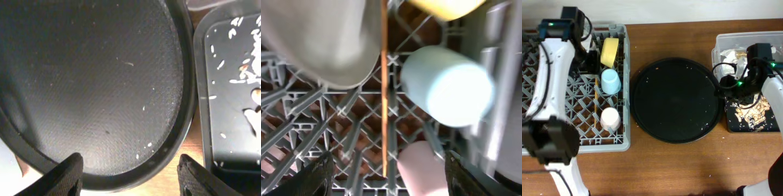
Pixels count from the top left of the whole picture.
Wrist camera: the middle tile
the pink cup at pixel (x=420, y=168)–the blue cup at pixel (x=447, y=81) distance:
5.4 inches.
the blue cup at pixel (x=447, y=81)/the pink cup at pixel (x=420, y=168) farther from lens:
The pink cup.
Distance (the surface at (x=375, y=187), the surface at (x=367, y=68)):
9.0 inches.
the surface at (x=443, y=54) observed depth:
6.6 inches.
